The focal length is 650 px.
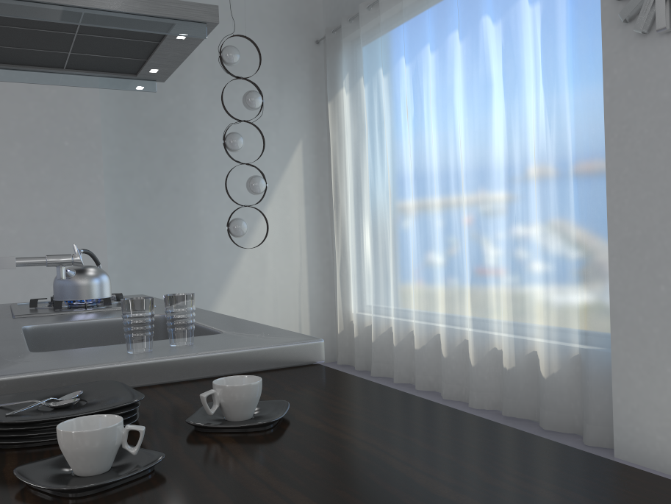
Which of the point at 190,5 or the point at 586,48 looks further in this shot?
the point at 586,48

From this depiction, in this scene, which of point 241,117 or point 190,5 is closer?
point 190,5

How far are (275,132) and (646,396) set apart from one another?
402cm

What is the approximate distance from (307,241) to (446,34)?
2.42m

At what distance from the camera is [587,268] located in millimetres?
3436

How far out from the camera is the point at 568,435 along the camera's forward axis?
3.67 metres

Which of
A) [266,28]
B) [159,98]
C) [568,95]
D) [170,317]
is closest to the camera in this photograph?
[170,317]

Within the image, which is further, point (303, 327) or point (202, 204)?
point (303, 327)

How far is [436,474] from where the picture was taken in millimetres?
762

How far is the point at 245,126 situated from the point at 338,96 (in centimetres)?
89

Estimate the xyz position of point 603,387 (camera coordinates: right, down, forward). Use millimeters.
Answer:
(1403, 710, 3406)

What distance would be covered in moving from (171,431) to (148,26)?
6.35 feet

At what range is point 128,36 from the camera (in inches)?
108

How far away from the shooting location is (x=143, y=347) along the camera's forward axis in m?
1.42

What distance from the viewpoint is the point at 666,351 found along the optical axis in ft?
9.85

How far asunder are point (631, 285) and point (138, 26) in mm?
2501

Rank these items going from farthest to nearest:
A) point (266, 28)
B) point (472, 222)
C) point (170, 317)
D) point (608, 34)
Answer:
point (266, 28) → point (472, 222) → point (608, 34) → point (170, 317)

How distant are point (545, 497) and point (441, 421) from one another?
314 mm

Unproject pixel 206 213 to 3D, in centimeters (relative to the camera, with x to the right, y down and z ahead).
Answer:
(-113, -34, 576)

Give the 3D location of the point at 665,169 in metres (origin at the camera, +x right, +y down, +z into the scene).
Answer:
(1.51, -0.38, 2.98)

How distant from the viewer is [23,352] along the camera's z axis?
59.2 inches

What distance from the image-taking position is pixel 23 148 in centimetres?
432

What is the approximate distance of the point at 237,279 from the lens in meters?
5.88
